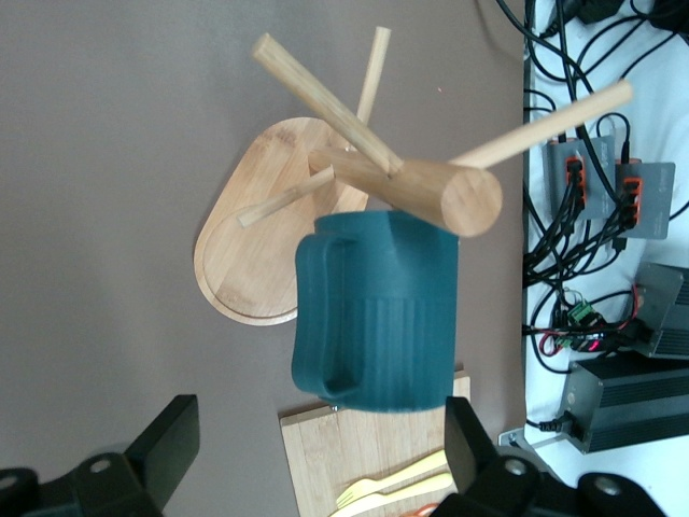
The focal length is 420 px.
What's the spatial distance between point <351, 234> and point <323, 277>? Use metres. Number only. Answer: 0.025
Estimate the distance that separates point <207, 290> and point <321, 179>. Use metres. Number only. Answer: 0.189
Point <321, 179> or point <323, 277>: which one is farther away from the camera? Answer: point <321, 179>
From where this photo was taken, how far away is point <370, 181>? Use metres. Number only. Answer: 0.218
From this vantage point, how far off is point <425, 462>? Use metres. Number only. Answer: 0.537
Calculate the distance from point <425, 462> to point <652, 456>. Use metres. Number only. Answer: 0.459
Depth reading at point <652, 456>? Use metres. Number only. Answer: 0.707
